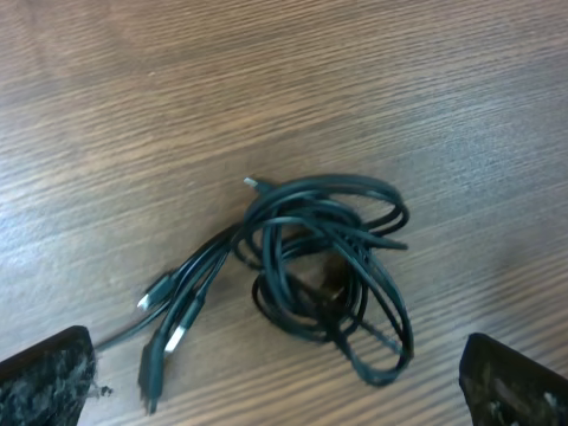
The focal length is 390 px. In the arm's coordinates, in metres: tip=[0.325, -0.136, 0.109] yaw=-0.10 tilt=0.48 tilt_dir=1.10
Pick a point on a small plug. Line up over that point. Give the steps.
Small plug: at (156, 294)
Going straight down, the gripper lands at: (239, 272)
Gap right in the picture ≈ -0.043 m
Gap up in the picture ≈ -0.010 m
Picture right, in the arm's axes = (cos(yaw), sin(yaw)) = (cos(-0.10), sin(-0.10)) = (0.995, -0.100)
Picture up, in the arm's axes = (-sin(yaw), cos(yaw)) = (0.100, 0.995)
Move = gap right × picture right + gap up × picture up = -0.043 × (0.995, -0.100) + (-0.010) × (0.100, 0.995) = (-0.044, -0.006) m
Target = tip + move = (0.325, -0.136) + (-0.044, -0.006) = (0.281, -0.142) m
Distance to move = √((-0.044)² + (-0.006)²) = 0.044 m
Already lined up (within 0.02 m)? 0.044 ≥ 0.02, so no
